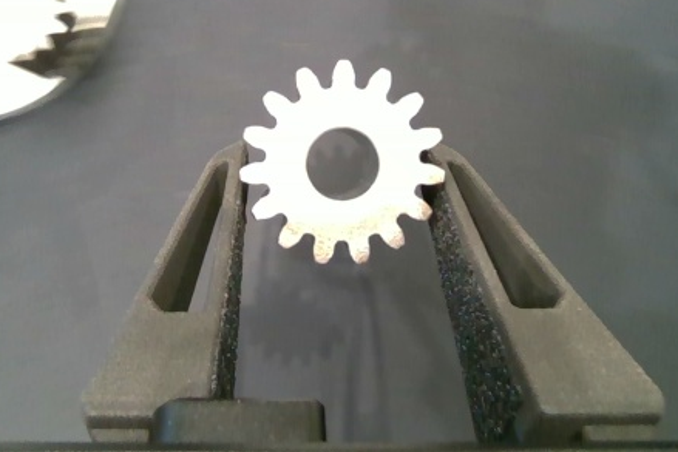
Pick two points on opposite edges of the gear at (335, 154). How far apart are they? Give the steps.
Actual size ≈ 3.6 cm
Opposite edges: (273, 92), (398, 217)
Size in pixels = √((398 - 273)² + (217 - 92)²) = 177 px
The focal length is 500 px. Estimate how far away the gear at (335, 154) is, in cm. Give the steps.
Depth = focal length · actual size / size in pixels = 500 · 3.6 / 177 = 10.2 cm
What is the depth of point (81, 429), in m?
0.203
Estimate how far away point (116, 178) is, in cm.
21.1
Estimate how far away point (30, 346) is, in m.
0.210
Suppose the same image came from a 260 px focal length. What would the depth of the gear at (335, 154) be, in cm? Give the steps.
Depth = focal length · actual size / size in pixels = 260 · 3.6 / 177 = 5.3 cm
